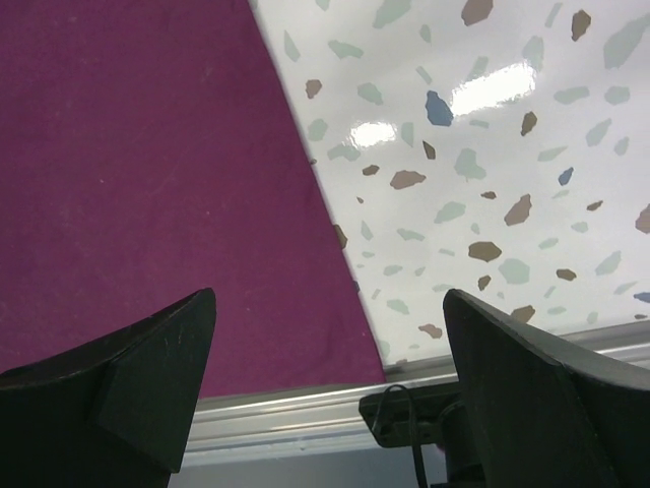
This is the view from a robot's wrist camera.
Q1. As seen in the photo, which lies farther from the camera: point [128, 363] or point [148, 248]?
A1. Point [148, 248].

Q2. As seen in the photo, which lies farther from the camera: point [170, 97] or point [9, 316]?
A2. Point [9, 316].

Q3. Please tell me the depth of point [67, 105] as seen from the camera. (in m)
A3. 0.242 m.

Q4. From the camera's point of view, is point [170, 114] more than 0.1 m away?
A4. Yep.

